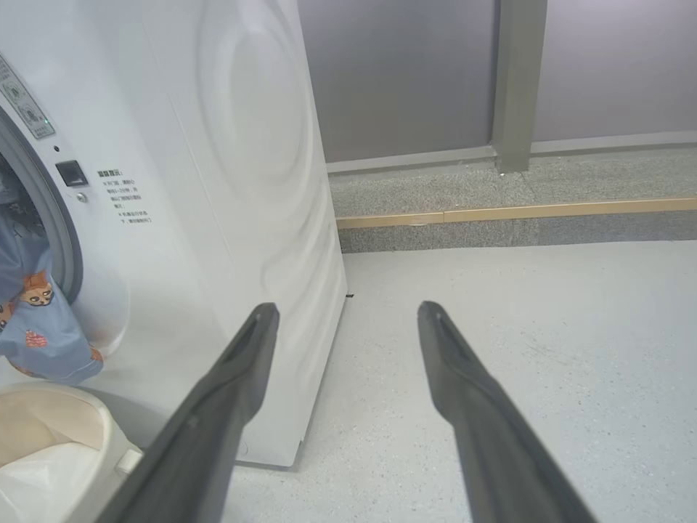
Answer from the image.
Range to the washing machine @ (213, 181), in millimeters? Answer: Approximately 345 mm.
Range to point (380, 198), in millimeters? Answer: Approximately 1028 mm.
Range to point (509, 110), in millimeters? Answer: Approximately 974 mm.
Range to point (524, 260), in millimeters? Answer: Approximately 891 mm.
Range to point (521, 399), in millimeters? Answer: Approximately 580 mm.
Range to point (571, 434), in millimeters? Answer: Approximately 523 mm.
